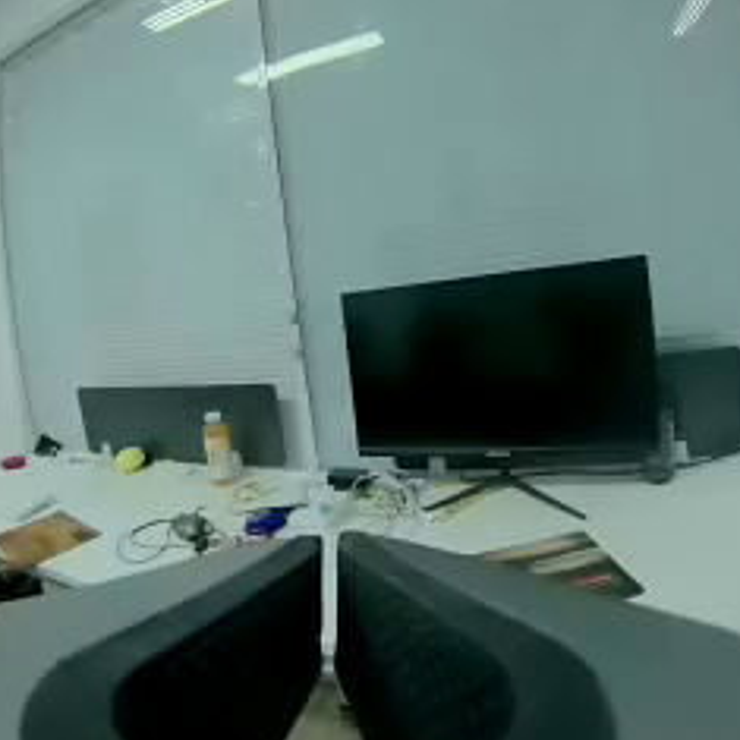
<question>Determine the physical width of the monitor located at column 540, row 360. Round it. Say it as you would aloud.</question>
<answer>Thirty-five centimetres</answer>
